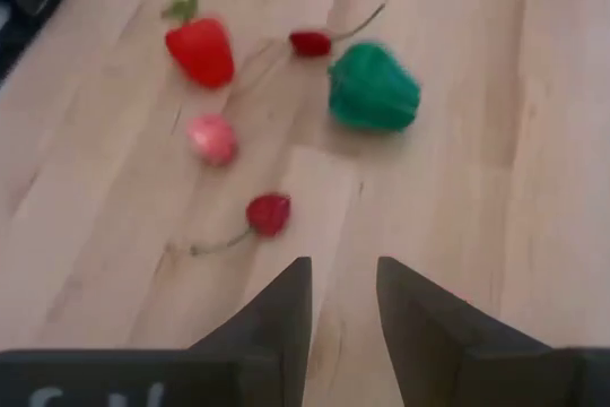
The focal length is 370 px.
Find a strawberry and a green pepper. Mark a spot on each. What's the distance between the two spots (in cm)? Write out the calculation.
Strawberry: pixel (201, 51), depth ~ 22.0 cm
Green pepper: pixel (374, 87), depth ~ 19.7 cm
Offset across the image ~ 10.5 cm
Depth offset = 22.0 - 19.7 = 2.3 cm
Distance = sqrt(offset across the image**2 + depth offset**2) = sqrt(10.5**2 + 2.3**2) = 10.7 cm
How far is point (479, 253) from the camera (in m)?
0.205
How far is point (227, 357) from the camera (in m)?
0.034
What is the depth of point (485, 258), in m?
0.204
